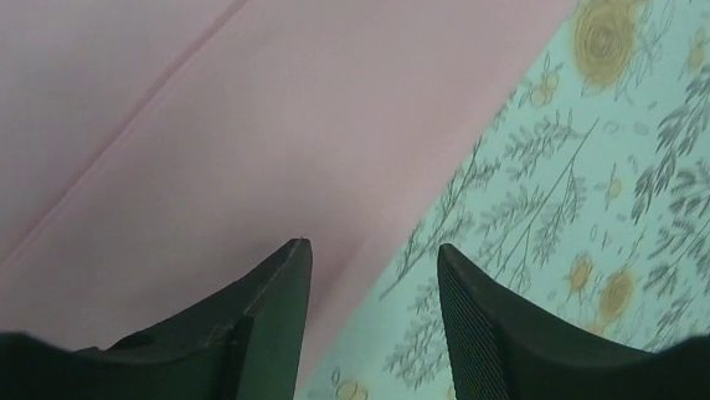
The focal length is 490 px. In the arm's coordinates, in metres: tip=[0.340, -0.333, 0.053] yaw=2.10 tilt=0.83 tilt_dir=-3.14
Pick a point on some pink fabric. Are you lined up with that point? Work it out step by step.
Pink fabric: pixel (233, 71)
Where the gripper would land, going straight down: (326, 227)
Offset right in the picture ≈ -0.032 m
Offset up in the picture ≈ 0.055 m
Picture right, in the arm's axes = (cos(yaw), sin(yaw)) = (cos(2.10), sin(2.10)) = (-0.505, 0.863)
Picture up, in the arm's axes = (-sin(yaw), cos(yaw)) = (-0.863, -0.505)
Move = offset right × picture right + offset up × picture up = -0.032 × (-0.505, 0.863) + 0.055 × (-0.863, -0.505) = (-0.031, -0.055) m
Goal = tip + move = (0.340, -0.333) + (-0.031, -0.055) = (0.309, -0.388) m
Distance to move = √((-0.031)² + (-0.055)²) = 0.063 m
Lined up (within 0.02 m)? 0.063 ≥ 0.02, so no
